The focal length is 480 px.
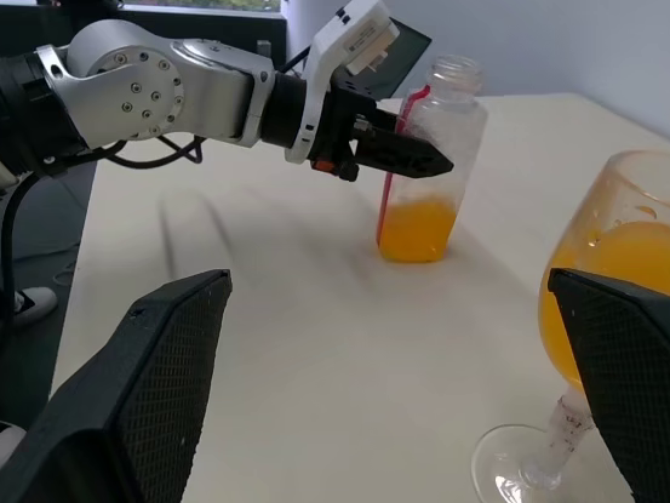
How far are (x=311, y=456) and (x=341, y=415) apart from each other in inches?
1.18

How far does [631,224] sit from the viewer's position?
0.154 metres

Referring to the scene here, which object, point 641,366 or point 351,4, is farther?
point 351,4

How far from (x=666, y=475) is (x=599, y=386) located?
0.065ft

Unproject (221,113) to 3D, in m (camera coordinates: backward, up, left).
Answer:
(-0.312, 0.091, 0.075)

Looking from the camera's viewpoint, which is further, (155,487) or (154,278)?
(154,278)

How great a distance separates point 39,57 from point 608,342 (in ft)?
1.020

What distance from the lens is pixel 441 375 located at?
0.978ft

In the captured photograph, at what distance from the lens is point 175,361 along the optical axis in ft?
0.240

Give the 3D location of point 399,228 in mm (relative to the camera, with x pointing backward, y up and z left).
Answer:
(-375, 18, -50)

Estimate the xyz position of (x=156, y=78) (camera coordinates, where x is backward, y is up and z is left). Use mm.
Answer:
(-278, 102, 105)

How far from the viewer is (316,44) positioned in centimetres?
30.3

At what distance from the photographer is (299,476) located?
0.239m

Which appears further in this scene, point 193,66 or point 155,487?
point 193,66

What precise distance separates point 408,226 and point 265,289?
0.395ft

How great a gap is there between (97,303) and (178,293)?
27.6 centimetres

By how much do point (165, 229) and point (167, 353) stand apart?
1.140 feet

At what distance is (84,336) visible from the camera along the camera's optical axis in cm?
29.7

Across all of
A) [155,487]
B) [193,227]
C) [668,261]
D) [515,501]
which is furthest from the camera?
[193,227]

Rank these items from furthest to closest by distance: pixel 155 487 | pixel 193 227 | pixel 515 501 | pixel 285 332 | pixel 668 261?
pixel 193 227, pixel 285 332, pixel 515 501, pixel 668 261, pixel 155 487

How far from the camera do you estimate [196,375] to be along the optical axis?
8.2cm

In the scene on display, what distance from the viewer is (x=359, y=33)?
290 millimetres

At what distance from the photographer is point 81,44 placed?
0.269 metres
